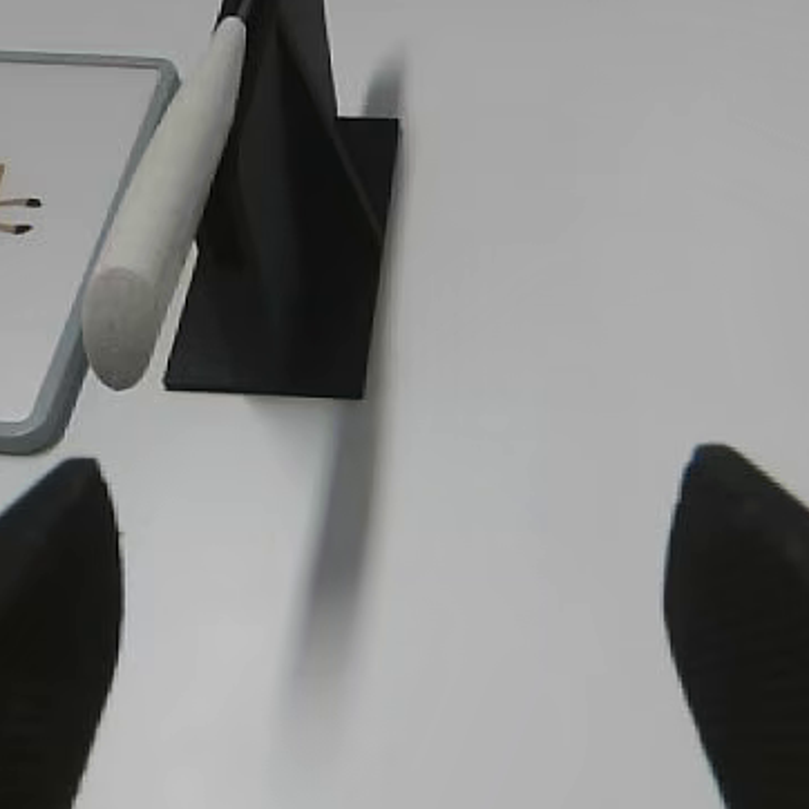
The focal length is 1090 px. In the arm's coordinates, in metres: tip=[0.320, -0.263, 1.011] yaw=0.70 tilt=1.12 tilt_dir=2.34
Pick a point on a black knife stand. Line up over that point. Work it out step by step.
Black knife stand: at (282, 197)
Spot straight below the gripper: below the image
Gap right in the image ≈ -0.061 m
Gap up in the image ≈ 0.226 m
Image right, in the arm's axes = (cos(yaw), sin(yaw)) = (cos(0.70), sin(0.70)) = (0.765, 0.644)
Image up, in the arm's axes = (-sin(yaw), cos(yaw)) = (-0.644, 0.765)
Move = gap right * image right + gap up * image up = -0.061 * (0.765, 0.644) + 0.226 * (-0.644, 0.765) = (-0.192, 0.134) m
New position = tip + move = (0.320, -0.263) + (-0.192, 0.134) = (0.128, -0.129) m
Length of the move = sqrt((-0.192)^2 + 0.134^2) = 0.234 m
Already lined up (within 0.02 m)? 0.234 >= 0.02, so no
